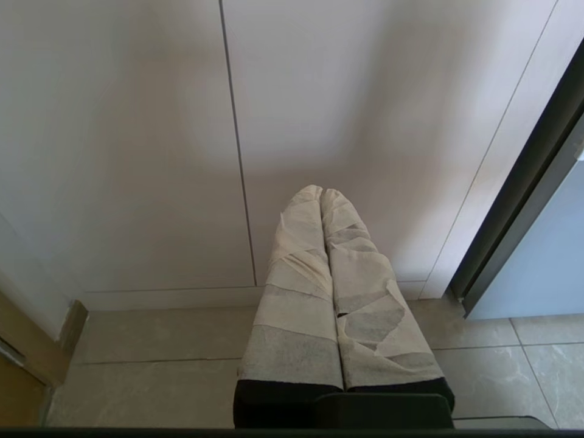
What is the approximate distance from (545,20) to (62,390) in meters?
1.235

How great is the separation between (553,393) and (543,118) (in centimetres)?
71.7

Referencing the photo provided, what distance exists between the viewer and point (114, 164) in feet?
2.343

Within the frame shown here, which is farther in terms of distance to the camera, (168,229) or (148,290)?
(148,290)

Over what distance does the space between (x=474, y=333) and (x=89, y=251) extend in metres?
1.026

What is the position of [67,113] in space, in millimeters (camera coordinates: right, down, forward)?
(-357, -168, 628)

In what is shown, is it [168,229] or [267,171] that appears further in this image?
[168,229]

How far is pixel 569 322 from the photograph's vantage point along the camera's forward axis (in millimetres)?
1151

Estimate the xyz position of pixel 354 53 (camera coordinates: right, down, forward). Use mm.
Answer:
(91, -244, 595)

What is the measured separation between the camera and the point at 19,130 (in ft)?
2.101

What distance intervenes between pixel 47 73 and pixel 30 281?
496 millimetres

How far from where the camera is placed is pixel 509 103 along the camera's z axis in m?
0.684

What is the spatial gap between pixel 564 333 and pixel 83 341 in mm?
1325

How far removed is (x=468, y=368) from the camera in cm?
106.4

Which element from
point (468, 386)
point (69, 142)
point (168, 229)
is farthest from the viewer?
point (468, 386)

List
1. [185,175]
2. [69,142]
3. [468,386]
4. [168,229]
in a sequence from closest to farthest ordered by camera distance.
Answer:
[69,142] < [185,175] < [168,229] < [468,386]

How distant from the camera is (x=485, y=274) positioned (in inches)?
39.30

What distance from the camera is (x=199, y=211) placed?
32.65 inches

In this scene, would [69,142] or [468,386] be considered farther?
[468,386]

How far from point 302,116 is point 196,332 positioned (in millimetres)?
700

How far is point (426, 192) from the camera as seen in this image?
0.838 metres

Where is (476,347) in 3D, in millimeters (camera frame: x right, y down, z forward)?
(502, 351, 1101)

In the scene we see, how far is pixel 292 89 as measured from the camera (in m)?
0.634
